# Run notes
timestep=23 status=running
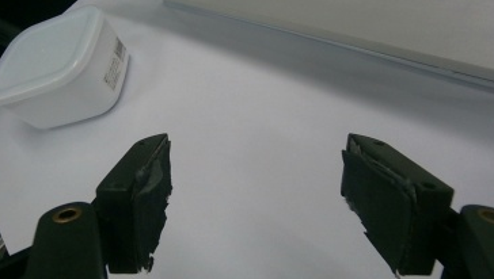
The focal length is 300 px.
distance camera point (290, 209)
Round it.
I'd estimate 20 cm.

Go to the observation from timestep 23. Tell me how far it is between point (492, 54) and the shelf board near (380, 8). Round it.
Around 9 cm.

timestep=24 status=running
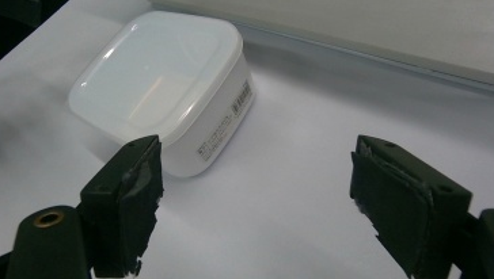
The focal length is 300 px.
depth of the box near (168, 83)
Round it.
It's roughly 20 cm from the lens.

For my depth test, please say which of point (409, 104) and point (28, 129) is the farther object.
It's point (28, 129).

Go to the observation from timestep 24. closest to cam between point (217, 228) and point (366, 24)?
It looks like point (217, 228) is nearer.

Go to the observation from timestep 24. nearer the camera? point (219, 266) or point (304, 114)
Point (219, 266) is the nearer one.

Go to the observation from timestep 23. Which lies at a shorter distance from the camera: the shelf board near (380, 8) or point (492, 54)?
Point (492, 54), by the look of it.

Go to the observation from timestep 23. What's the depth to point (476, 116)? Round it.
Roughly 19 cm from the viewpoint.

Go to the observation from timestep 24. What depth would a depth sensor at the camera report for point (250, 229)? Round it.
20 cm.

